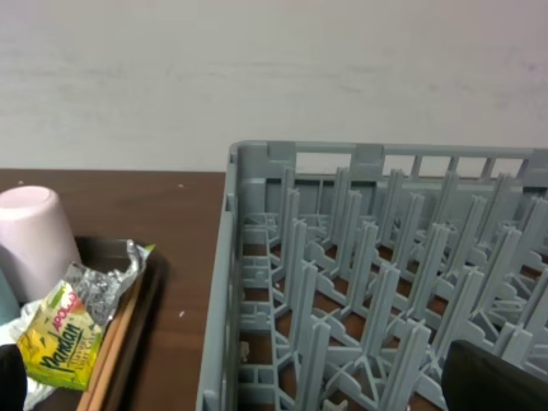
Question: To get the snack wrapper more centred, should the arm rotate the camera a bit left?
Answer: yes

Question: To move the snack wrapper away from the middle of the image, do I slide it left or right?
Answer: left

